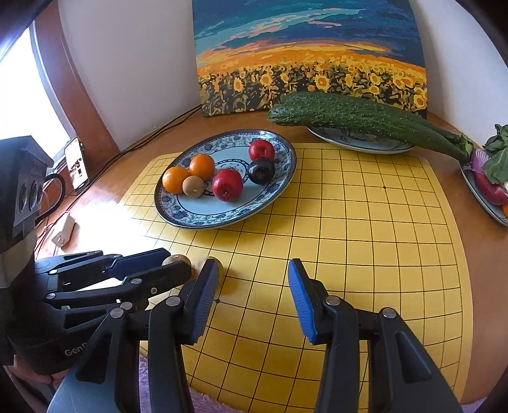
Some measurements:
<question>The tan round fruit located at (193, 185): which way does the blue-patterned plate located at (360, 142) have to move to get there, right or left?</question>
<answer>Left.</answer>
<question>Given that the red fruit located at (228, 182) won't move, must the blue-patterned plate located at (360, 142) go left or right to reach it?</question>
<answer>Left.</answer>
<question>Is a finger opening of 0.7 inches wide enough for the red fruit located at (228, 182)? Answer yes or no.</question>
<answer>No.</answer>
